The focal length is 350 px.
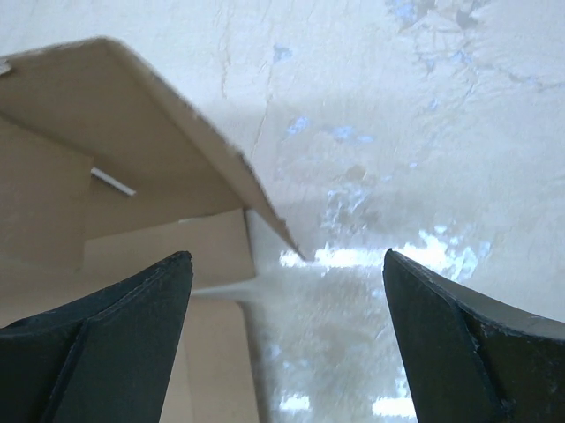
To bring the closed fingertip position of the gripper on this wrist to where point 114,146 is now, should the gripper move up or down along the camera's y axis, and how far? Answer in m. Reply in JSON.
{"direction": "up", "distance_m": 0.051}

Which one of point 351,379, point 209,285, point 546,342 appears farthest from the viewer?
point 209,285

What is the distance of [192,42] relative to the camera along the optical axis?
1.024 ft

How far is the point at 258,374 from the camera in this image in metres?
0.253

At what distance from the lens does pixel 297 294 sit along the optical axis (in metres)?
0.259

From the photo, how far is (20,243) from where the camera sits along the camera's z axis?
0.408 feet

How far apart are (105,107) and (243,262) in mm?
159

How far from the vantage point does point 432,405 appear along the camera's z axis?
99mm

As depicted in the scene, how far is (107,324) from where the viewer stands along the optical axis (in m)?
0.081

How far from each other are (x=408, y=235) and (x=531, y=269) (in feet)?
0.284

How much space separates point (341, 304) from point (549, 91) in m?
0.228

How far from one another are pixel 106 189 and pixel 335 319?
175mm

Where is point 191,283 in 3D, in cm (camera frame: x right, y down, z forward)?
(-4.2, 2.8, 14.8)

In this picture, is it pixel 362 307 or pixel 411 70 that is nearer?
pixel 362 307

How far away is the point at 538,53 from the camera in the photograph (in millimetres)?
269

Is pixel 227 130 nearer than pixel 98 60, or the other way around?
pixel 98 60

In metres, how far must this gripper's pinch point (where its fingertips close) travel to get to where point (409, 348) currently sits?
0.059

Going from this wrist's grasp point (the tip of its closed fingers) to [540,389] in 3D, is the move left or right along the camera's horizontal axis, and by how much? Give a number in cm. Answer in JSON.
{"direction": "right", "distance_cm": 4.4}

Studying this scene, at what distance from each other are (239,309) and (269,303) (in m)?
0.023

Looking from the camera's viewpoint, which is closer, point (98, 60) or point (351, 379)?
point (98, 60)

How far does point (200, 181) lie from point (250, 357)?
0.134 meters

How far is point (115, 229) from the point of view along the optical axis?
276 mm

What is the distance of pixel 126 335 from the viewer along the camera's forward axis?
0.090 metres

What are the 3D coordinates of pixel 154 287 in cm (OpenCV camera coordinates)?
(-4.2, 2.2, 10.7)

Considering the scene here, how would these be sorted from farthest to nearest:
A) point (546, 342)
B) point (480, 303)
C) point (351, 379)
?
point (351, 379), point (480, 303), point (546, 342)

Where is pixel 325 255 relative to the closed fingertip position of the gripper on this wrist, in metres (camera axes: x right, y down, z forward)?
(0.028, 0.011, 0.113)

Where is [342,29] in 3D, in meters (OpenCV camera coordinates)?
(0.045, -0.161, 0.295)
